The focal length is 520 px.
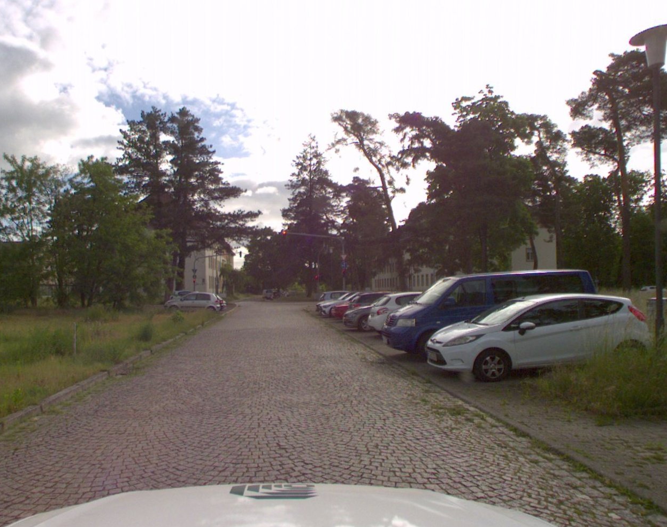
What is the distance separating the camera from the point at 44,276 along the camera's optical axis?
95.4 feet

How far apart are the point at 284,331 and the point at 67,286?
18.6 metres

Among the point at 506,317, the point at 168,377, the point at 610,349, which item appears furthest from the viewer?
the point at 506,317

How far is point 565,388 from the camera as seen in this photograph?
800 cm

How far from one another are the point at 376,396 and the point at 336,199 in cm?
6864

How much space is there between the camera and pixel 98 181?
3168 cm

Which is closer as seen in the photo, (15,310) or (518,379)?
(518,379)

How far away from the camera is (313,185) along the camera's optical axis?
253ft

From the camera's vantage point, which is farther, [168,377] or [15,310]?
[15,310]

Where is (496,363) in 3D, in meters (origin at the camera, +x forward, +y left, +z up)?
(9.47, -2.78, -1.74)

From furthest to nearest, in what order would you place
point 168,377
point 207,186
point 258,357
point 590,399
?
point 207,186 → point 258,357 → point 168,377 → point 590,399

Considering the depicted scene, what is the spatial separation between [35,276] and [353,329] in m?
19.2

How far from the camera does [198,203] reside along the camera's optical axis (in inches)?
2205

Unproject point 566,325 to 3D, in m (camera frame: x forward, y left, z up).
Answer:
(9.72, -4.02, -1.10)

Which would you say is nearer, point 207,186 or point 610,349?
point 610,349

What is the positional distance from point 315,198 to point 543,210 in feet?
97.8

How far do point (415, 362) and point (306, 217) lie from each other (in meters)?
65.7

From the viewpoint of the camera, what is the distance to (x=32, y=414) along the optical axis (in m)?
6.41

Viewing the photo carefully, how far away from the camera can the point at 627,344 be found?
8.31 meters

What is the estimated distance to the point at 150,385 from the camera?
834 centimetres

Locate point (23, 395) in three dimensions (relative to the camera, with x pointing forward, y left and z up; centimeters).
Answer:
(639, 416, -174)

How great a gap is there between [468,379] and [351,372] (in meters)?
2.08

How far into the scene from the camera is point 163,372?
9787 mm
